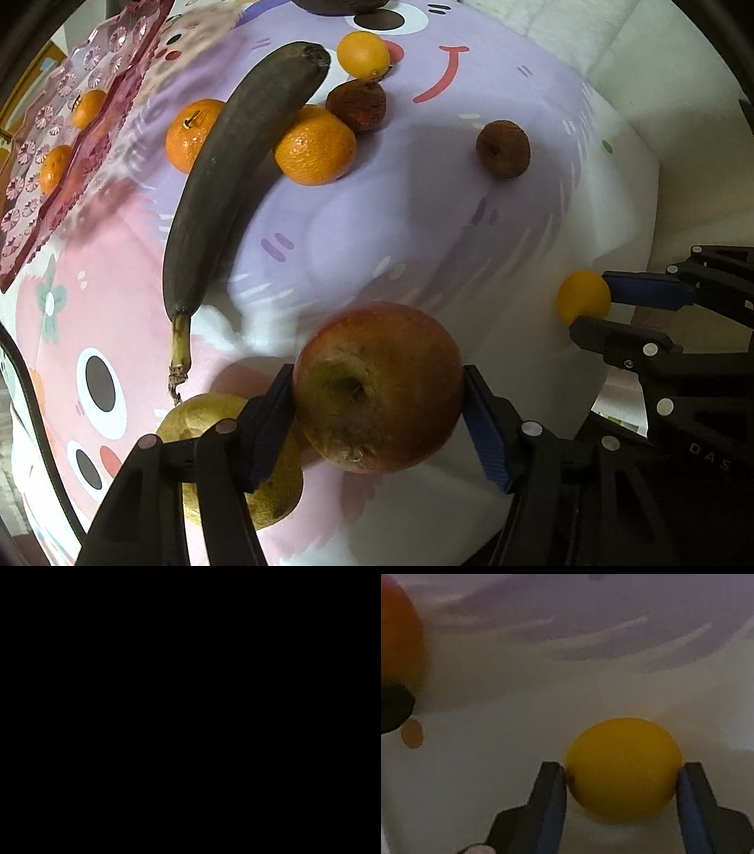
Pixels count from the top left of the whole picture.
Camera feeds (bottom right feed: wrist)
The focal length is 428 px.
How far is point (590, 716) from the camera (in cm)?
14.8
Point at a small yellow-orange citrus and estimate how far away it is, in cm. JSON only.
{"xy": [622, 768], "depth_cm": 11.7}
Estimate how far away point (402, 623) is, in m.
0.139
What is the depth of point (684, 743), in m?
0.141
